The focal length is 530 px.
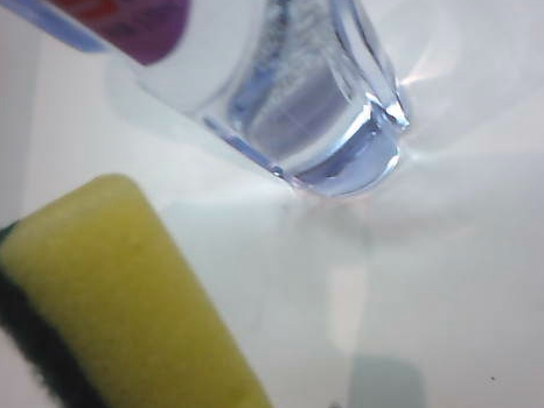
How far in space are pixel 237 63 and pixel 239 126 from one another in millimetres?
29

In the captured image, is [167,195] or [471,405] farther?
[167,195]

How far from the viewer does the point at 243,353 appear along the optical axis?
0.22m

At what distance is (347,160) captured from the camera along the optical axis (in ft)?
0.60

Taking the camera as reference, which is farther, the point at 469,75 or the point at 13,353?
the point at 13,353

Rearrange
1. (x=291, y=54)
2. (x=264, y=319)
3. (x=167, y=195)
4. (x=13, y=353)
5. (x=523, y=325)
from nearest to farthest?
(x=291, y=54)
(x=523, y=325)
(x=264, y=319)
(x=167, y=195)
(x=13, y=353)

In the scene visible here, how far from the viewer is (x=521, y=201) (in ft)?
0.62

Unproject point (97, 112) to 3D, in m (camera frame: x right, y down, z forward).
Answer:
(-0.095, -0.050, 0.290)

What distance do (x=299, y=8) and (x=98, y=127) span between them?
194 mm

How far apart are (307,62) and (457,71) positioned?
10.0 centimetres

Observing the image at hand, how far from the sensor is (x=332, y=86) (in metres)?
0.15

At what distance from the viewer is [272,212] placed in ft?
0.76

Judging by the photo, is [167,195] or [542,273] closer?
[542,273]

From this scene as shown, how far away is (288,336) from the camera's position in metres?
0.21

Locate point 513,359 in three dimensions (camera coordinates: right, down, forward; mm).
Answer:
(81, 52, 179)

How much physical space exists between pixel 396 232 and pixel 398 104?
0.160ft

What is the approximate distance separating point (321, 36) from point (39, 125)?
22.9 cm

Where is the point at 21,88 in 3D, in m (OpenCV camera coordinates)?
(-0.150, -0.070, 0.322)

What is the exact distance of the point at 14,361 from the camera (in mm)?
275

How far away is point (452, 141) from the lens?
20.3 centimetres

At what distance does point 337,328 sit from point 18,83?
24.7 centimetres

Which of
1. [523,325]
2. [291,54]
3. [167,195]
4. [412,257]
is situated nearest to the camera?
[291,54]

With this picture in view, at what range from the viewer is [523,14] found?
202 mm
